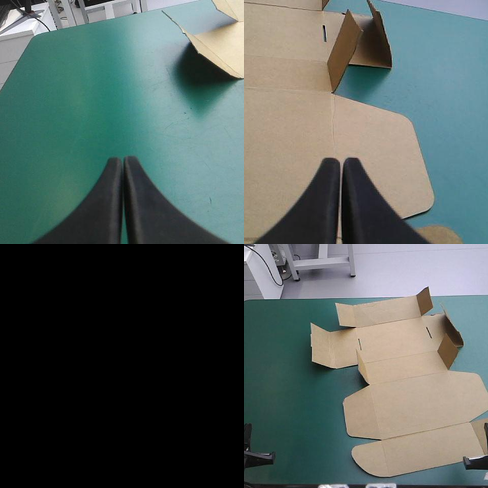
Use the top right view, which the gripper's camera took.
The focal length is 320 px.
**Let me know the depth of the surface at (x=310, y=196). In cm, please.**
9.1 centimeters

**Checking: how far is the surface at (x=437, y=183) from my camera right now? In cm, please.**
35.7 centimeters

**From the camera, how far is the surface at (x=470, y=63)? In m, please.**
0.571 meters

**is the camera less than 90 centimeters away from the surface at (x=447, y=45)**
yes

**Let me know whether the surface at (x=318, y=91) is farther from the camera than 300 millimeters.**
yes

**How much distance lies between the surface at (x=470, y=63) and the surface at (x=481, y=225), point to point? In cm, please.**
31.9 centimeters

